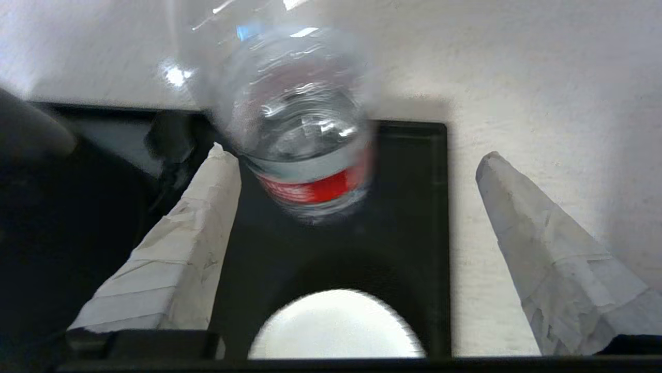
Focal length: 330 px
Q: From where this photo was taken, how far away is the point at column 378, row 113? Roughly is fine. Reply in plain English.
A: Roughly 25cm.
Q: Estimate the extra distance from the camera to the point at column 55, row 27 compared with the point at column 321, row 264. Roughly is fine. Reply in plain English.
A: Depth difference is 8cm.
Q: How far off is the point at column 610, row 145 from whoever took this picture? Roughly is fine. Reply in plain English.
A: About 23cm.
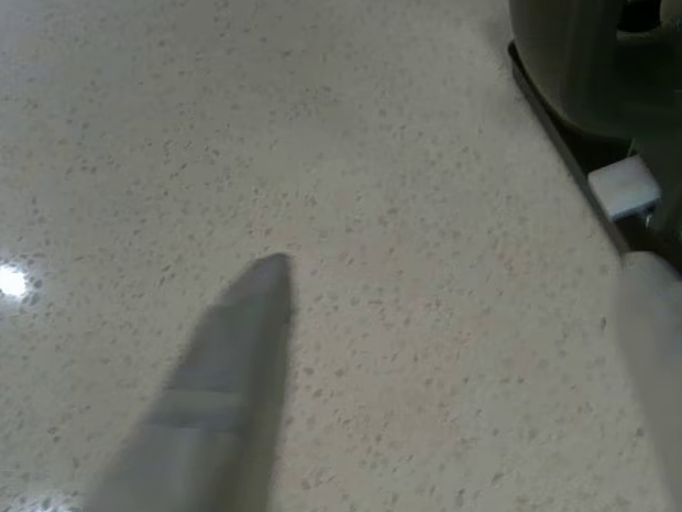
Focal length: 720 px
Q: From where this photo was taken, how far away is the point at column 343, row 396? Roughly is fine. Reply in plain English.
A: Roughly 28cm.
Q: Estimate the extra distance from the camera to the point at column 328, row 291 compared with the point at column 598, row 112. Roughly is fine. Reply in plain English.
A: Depth difference is 12cm.
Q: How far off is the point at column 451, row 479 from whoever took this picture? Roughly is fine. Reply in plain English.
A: About 26cm.
